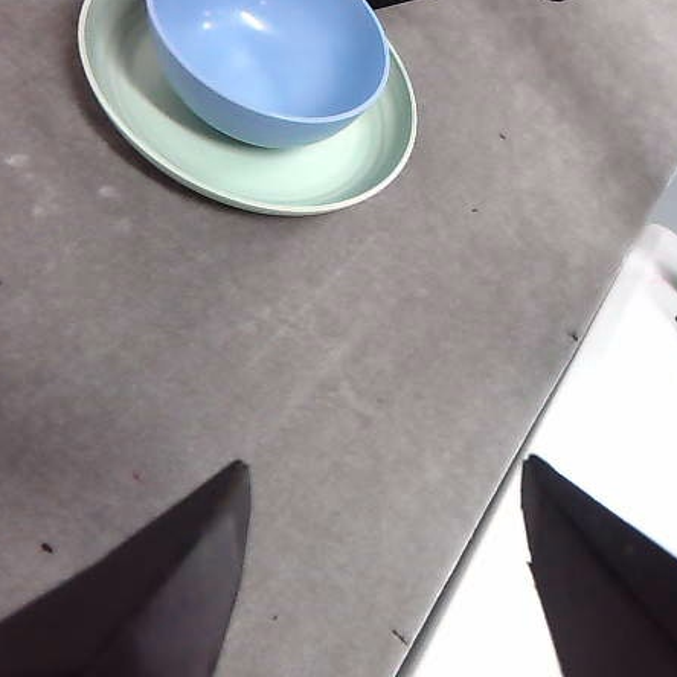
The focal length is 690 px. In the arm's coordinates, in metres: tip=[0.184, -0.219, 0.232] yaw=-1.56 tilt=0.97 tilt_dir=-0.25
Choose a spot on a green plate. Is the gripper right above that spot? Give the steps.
Green plate: pixel (272, 174)
Going straight down, the gripper lands at: (216, 638)
Offset right in the picture ≈ -0.001 m
Offset up in the picture ≈ 0.246 m
Picture right, in the arm's axes = (cos(yaw), sin(yaw)) = (cos(-1.56), sin(-1.56)) = (0.011, -1.000)
Picture up, in the arm's axes = (-sin(yaw), cos(yaw)) = (1.000, 0.011)
Move = offset right × picture right + offset up × picture up = -0.001 × (0.011, -1.000) + 0.246 × (1.000, 0.011) = (0.246, 0.004) m
New position = tip + move = (0.184, -0.219) + (0.246, 0.004) = (0.430, -0.215) m
Distance to move = √(0.246² + 0.004²) = 0.246 m
Lined up (within 0.02 m)? 0.246 ≥ 0.02, so no
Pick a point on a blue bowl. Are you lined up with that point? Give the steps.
Blue bowl: pixel (267, 40)
Going straight down, the gripper lands at: (216, 638)
Offset right in the picture ≈ -0.016 m, ignoring height (the point only appears right of the landing spot because of the viewpoint)
Offset up in the picture ≈ 0.343 m
Picture right, in the arm's axes = (cos(yaw), sin(yaw)) = (cos(-1.56), sin(-1.56)) = (0.011, -1.000)
Picture up, in the arm's axes = (-sin(yaw), cos(yaw)) = (1.000, 0.011)
Move = offset right × picture right + offset up × picture up = -0.016 × (0.011, -1.000) + 0.343 × (1.000, 0.011) = (0.343, 0.020) m
New position = tip + move = (0.184, -0.219) + (0.343, 0.020) = (0.527, -0.199) m
Distance to move = √(0.343² + 0.020²) = 0.344 m
Lined up (within 0.02 m)? 0.344 ≥ 0.02, so no
